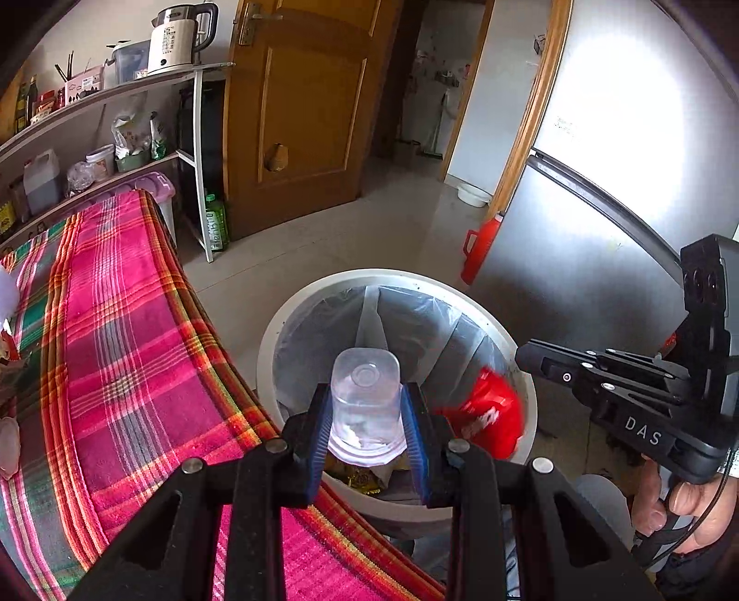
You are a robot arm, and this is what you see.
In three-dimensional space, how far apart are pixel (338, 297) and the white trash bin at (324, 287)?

around 23 mm

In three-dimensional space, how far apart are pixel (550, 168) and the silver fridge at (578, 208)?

around 95 mm

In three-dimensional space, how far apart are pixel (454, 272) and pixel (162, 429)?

around 1253 mm

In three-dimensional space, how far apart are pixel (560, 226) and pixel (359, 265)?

around 782 mm

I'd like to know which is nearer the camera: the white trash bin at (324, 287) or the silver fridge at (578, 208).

the white trash bin

